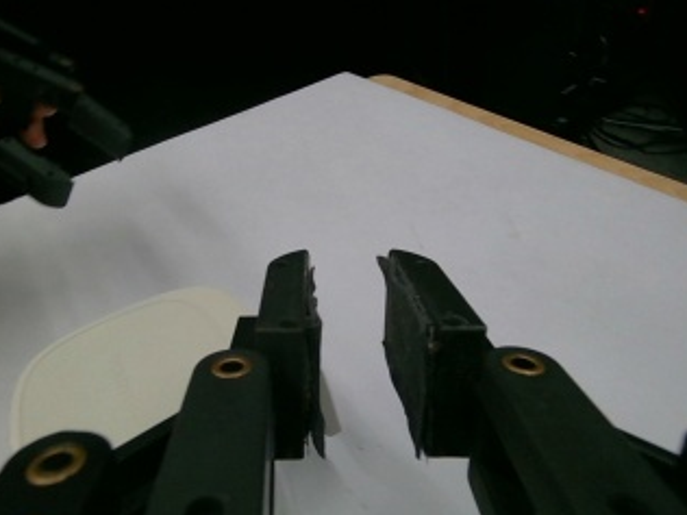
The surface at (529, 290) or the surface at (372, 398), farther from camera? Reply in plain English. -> The surface at (529, 290).
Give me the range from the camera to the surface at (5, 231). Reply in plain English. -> Its depth is about 42.0 cm.
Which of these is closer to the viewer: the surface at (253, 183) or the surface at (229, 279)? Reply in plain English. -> The surface at (229, 279) is in front.
